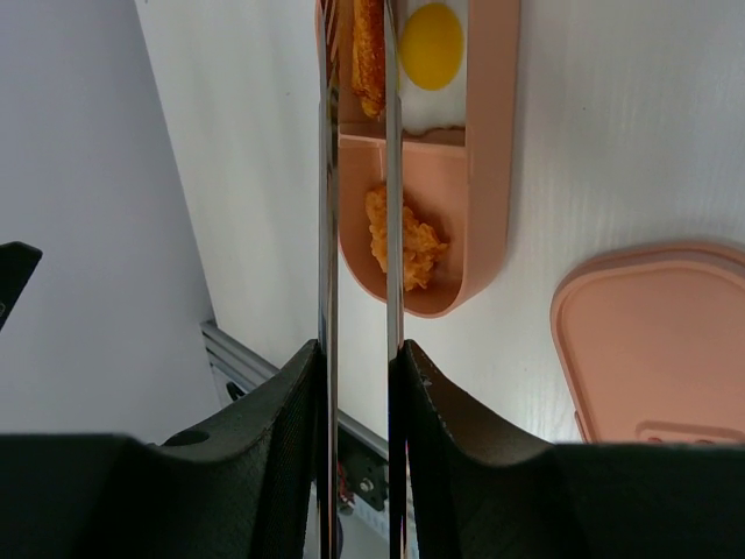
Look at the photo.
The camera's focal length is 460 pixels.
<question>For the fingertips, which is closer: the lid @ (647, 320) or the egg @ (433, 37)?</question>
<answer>lid</answer>
